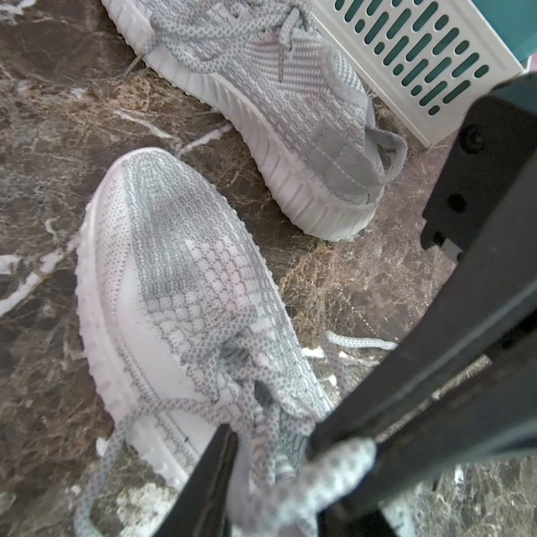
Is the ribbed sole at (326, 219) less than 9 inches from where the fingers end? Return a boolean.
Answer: true
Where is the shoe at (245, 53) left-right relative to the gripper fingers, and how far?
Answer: left: 0.016 metres
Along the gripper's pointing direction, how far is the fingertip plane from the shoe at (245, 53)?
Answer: 0.134 metres
